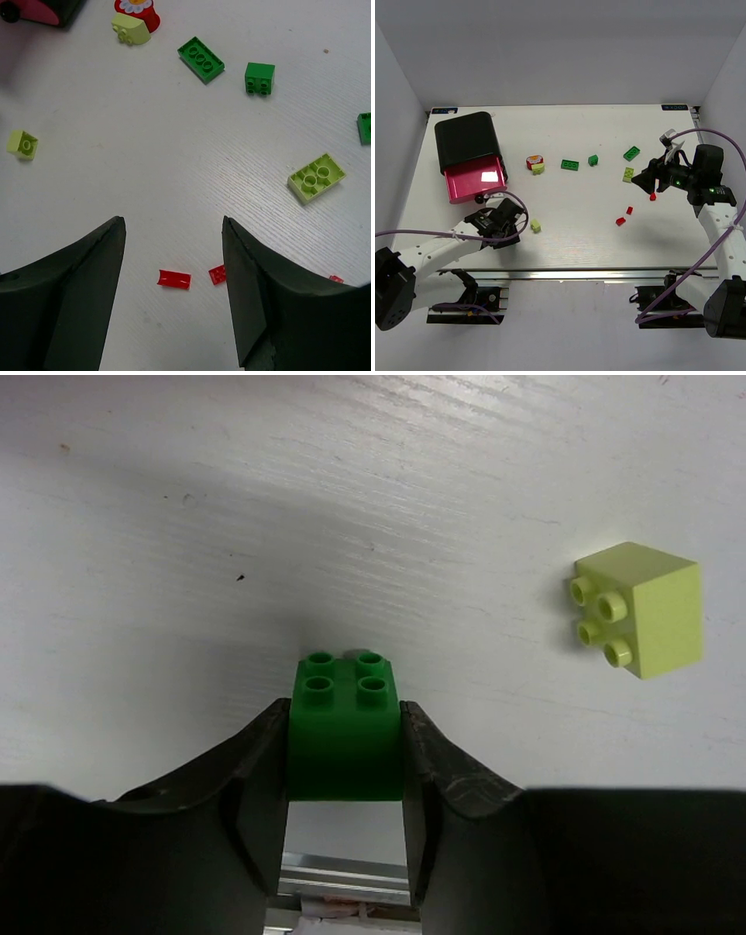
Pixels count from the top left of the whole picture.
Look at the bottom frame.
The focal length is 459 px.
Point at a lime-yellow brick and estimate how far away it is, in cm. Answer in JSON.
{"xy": [638, 607], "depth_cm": 12.8}
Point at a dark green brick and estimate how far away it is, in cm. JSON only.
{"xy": [345, 707], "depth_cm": 13.2}
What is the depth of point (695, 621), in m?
0.131
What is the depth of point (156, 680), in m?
0.156
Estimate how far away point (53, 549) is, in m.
0.135
